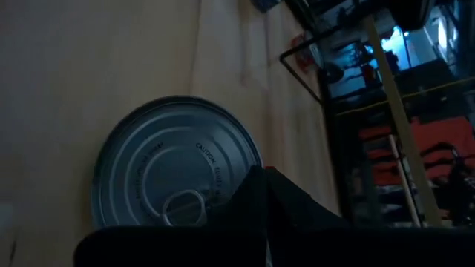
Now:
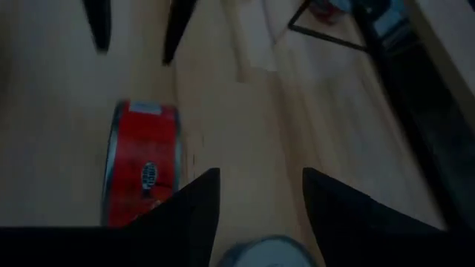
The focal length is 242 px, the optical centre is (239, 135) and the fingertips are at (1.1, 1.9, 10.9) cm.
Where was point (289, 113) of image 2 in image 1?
[271, 128]
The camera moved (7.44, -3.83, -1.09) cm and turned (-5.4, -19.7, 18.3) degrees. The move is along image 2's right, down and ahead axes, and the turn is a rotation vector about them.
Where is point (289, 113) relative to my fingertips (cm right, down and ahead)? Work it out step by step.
Match in image 1: (271, 128)
Lens distortion: small
Corrected for the turn = (271, 128) rotated by (5.4, 19.7, -18.3) degrees = (354, 78)
Disparity in x = 354 - 289 = 65 px
Pixels from centre = 354 - 239 = 115 px
Depth = (focal length · move right - pixels from centre · move ahead) / disparity = (242 · 7.44 - 115 · (-1.09)) / 65 = (1800.48 - (-125.35)) / 65 = 1925.83 / 65 = 29.6 cm
Right of the camera = (x - centre x) · depth / focal length = (289 - 239) · 29.6 / 242 = 6.1 cm
Down from the camera = (y - centre y) · depth / focal length = (113 - 135) · 29.6 / 242 = -2.7 cm
From the fingertips = (right, down, depth) - fingertips = (6.1, -2.7, 29.6) - (1.1, 1.9, 10.9) = (5.0, -4.6, 18.7) cm
Between the fingers? no
